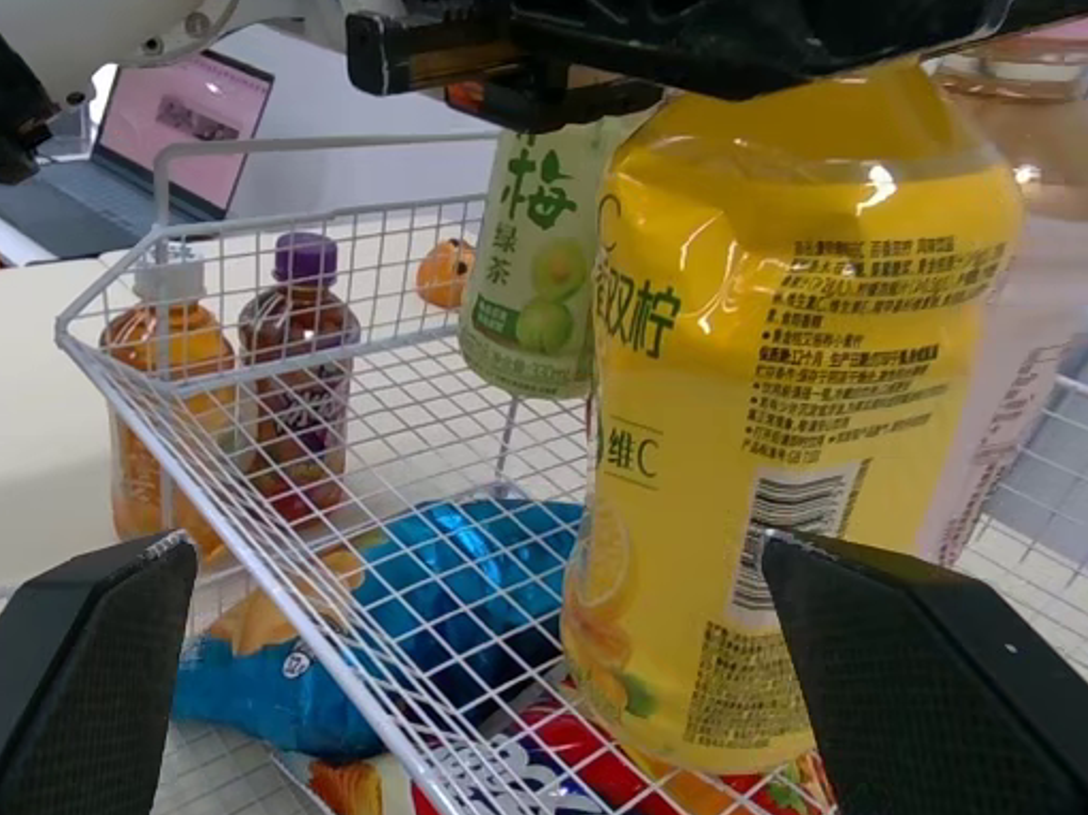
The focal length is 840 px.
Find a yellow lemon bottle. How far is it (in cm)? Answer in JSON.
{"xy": [807, 242], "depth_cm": 12.1}
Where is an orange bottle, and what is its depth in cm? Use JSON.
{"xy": [167, 338], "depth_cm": 27.1}
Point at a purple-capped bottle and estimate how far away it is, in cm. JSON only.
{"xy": [295, 321], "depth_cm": 39.5}
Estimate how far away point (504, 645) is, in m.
0.29
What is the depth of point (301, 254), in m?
0.38
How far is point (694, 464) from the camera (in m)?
0.14
